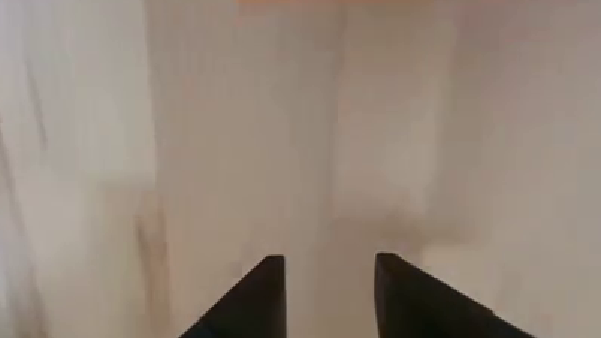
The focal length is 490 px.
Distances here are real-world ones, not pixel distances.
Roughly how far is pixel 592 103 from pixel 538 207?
0.168ft

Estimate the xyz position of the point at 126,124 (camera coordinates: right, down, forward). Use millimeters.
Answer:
(-92, -23, 255)

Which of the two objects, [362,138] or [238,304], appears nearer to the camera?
[238,304]

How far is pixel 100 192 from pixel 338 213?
136 mm

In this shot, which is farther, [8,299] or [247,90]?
[8,299]

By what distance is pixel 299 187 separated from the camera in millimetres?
250

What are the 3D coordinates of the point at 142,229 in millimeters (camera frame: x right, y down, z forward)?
(-92, 35, 277)

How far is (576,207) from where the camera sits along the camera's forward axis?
0.227 meters

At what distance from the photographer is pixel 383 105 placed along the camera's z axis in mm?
227

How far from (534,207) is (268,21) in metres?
0.151

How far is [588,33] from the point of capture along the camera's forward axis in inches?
7.96

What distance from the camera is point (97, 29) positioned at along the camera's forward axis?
24.0cm

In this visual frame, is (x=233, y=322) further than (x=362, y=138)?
No

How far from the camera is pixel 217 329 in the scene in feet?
0.224

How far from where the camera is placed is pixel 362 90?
22.7 cm

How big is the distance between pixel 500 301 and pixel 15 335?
321 millimetres

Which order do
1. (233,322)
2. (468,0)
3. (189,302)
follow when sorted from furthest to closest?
(189,302) → (468,0) → (233,322)

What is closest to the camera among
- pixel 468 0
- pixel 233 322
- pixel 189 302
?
pixel 233 322

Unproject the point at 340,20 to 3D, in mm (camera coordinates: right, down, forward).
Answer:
(17, -65, 218)

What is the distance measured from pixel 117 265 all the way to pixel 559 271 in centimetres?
24.6

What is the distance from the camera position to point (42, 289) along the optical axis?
0.309m

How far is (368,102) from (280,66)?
44 mm

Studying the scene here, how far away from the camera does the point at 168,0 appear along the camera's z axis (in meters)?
0.229
